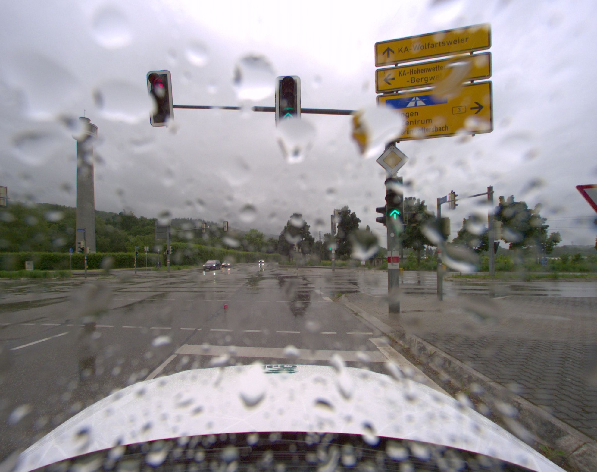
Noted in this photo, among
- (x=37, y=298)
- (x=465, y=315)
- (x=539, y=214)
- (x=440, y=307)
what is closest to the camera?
(x=465, y=315)

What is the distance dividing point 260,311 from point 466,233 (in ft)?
181

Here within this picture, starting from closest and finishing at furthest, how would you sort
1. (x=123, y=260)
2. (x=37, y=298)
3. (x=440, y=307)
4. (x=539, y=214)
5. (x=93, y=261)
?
1. (x=440, y=307)
2. (x=37, y=298)
3. (x=539, y=214)
4. (x=93, y=261)
5. (x=123, y=260)

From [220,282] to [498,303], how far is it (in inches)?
540

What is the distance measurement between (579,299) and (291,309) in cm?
887

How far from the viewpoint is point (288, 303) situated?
930 cm

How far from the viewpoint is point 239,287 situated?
1467 cm

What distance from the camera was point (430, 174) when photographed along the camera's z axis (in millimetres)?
7905

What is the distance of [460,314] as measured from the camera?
756 centimetres

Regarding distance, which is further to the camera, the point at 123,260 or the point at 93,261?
the point at 123,260

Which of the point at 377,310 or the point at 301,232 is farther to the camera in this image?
the point at 301,232

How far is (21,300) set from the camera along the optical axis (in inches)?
410

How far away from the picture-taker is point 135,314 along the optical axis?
24.3 ft

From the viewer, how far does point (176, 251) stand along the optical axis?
153ft

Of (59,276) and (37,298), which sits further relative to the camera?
(59,276)

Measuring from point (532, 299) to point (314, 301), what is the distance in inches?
276

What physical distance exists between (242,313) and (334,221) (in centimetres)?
2702

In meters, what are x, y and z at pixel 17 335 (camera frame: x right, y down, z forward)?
(-5.69, 1.98, 5.24)

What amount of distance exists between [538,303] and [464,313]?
351cm

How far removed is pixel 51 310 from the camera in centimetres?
809

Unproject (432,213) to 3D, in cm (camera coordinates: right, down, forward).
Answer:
(1728, -274, 4049)

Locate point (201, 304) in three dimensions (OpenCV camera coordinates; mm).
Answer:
(-3166, 2176, 9066)

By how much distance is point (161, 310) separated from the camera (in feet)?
26.0
